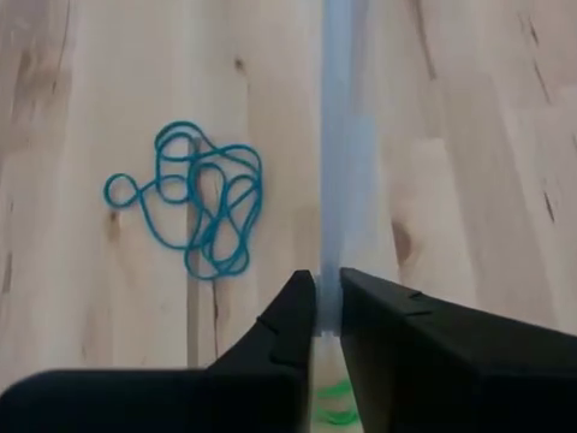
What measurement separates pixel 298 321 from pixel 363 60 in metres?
0.252

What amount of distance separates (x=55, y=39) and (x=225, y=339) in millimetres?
265

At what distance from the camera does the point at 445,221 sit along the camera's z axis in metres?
0.246

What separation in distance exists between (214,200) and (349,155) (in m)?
0.094

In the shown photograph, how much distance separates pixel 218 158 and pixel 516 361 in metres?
0.236

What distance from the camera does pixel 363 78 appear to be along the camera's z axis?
0.277 meters

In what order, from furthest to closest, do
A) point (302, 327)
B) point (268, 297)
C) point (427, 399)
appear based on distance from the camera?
point (268, 297), point (302, 327), point (427, 399)

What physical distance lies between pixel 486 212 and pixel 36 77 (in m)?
0.334

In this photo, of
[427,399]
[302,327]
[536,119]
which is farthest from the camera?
[536,119]

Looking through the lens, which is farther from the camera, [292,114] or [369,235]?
[292,114]

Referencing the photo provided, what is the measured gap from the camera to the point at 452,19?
0.288 metres

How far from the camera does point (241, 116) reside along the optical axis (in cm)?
27.2

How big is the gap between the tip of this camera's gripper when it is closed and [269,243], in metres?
0.138

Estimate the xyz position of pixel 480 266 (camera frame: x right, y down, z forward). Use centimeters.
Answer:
(11.6, 3.0, 23.7)

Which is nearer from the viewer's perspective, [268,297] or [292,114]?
[268,297]

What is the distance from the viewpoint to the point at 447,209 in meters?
0.248

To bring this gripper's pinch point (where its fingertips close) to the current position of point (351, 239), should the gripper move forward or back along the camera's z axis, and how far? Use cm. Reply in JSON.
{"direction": "forward", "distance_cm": 13.5}

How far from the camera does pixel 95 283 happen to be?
0.795 ft

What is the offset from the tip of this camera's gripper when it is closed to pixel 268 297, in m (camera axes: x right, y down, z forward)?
(-0.020, 0.030, 0.127)

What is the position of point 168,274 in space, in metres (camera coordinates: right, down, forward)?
(-0.075, 0.037, 0.242)

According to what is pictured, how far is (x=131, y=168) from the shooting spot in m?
0.264

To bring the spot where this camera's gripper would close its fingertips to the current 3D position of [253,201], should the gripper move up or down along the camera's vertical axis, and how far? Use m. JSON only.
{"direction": "up", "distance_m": 0.029}

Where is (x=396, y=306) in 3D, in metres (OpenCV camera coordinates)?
(0.019, 0.016, 0.070)

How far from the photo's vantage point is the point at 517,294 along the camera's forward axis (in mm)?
231

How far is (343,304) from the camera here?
0.087 m

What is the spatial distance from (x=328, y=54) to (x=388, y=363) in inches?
10.28

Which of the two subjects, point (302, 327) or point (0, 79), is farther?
point (0, 79)
